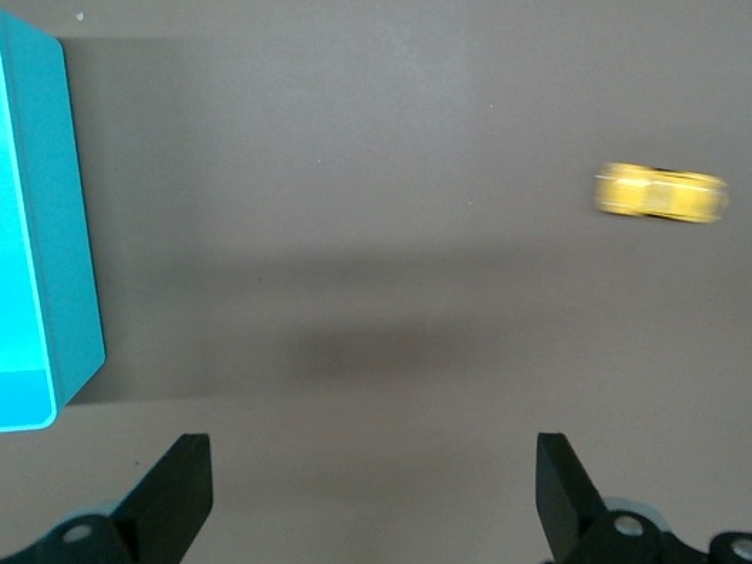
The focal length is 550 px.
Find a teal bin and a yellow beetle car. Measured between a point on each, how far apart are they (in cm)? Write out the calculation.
Teal bin: pixel (27, 348), depth ≈ 52.3 cm
Yellow beetle car: pixel (628, 188), depth ≈ 52.0 cm
Offset in the image plane ≈ 59.2 cm
Depth offset = 52.3 - 52.0 = 0.3 cm
Distance = √(offset in the image plane² + depth offset²) = √(59.2² + 0.3²) = 59.2 cm
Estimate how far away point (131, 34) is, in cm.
47.3
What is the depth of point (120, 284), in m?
0.514
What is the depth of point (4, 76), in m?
0.369
